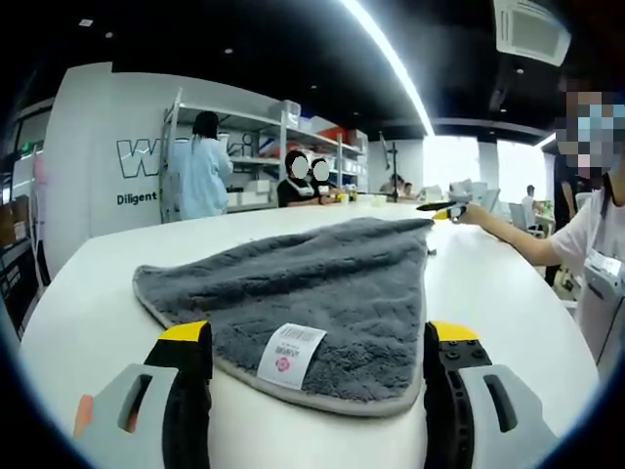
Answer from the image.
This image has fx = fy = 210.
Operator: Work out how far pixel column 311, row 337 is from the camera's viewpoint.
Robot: 0.12 m
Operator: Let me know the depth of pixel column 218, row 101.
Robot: 2.23 m
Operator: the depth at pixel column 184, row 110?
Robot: 1.51 m
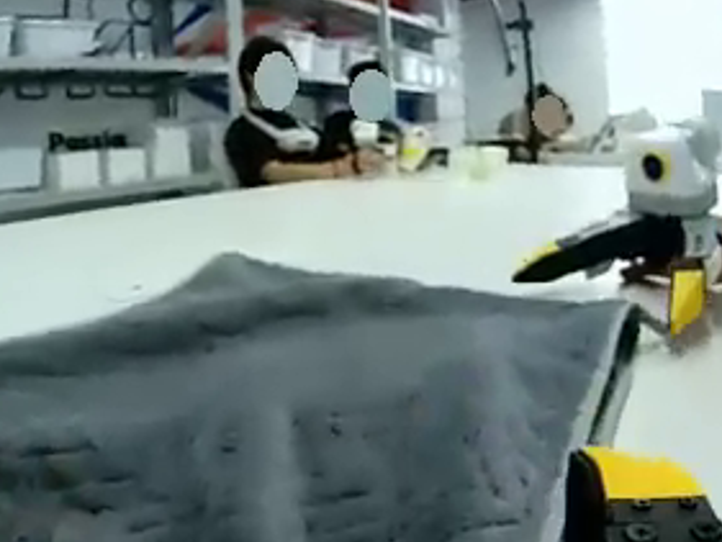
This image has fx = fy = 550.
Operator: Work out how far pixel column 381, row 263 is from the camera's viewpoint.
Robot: 0.54 m
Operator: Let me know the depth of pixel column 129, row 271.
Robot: 0.52 m
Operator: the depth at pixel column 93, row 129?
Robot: 2.54 m
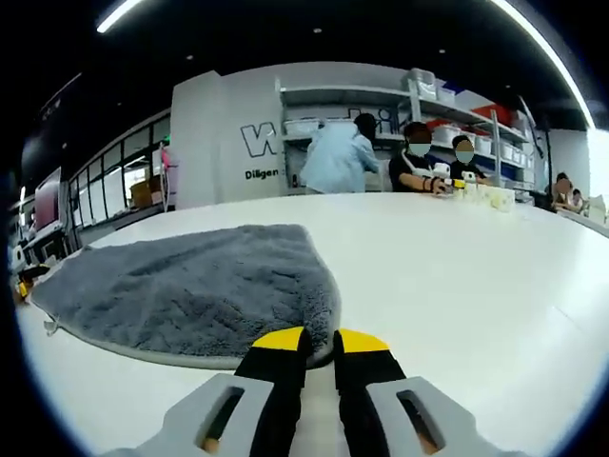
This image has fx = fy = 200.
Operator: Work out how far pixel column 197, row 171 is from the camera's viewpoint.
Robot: 2.21 m
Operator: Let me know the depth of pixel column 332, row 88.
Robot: 1.66 m
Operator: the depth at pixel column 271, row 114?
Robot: 2.23 m
